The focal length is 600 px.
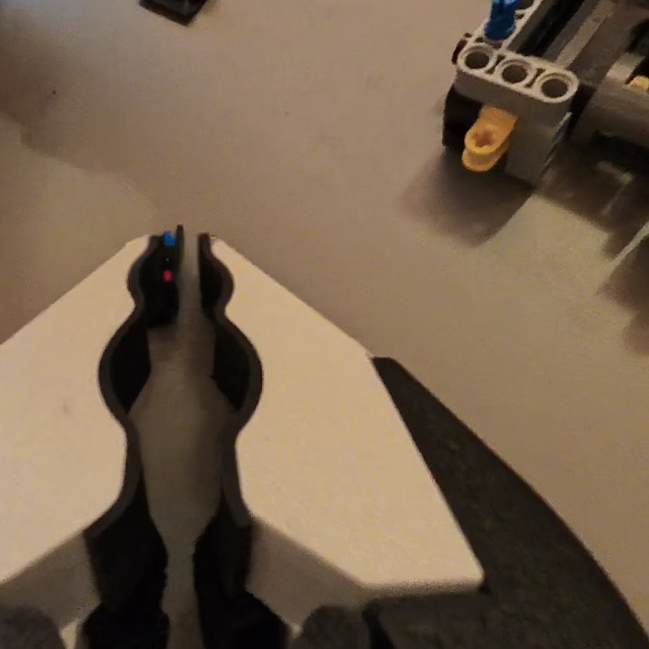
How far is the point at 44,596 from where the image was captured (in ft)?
0.199

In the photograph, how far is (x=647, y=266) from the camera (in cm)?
15.2

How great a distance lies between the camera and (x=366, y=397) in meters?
0.092

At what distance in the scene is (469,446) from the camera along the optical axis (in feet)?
0.285

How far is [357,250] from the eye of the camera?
0.519ft

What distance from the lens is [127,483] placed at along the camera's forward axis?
71 mm

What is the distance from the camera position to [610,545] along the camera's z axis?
13.7 cm

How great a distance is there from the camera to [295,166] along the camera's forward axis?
166 mm

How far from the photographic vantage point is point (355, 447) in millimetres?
83
